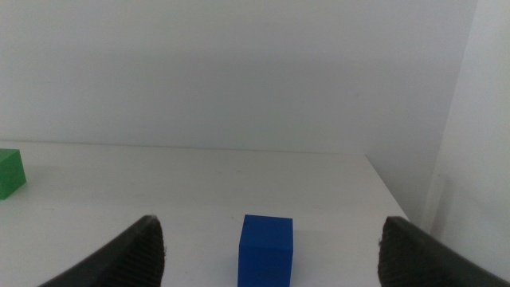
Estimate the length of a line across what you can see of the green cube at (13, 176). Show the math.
Real span ≈ 5.8 cm
Opposite edges: (13, 149), (13, 191)
Span in pixels = 191 - 149 = 42 px
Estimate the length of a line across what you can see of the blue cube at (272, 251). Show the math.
Real span ≈ 4.9 cm
Opposite edges: (239, 250), (293, 253)
Span in pixels = √((293 - 239)² + (253 - 250)²) = 54 px
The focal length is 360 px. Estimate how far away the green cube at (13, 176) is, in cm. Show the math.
Depth = focal length × real span / span in pixels = 360 × 5.8 / 42 = 49.7 cm
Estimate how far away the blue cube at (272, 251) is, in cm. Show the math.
Depth = focal length × real span / span in pixels = 360 × 4.9 / 54 = 32.7 cm
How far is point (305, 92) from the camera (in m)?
0.624
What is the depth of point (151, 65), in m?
0.609
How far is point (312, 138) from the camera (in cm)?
65.7
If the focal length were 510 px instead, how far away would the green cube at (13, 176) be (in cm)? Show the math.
Depth = focal length × real span / span in pixels = 510 × 5.8 / 42 = 70.4 cm
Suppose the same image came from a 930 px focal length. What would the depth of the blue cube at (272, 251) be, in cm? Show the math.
Depth = focal length × real span / span in pixels = 930 × 4.9 / 54 = 84.4 cm
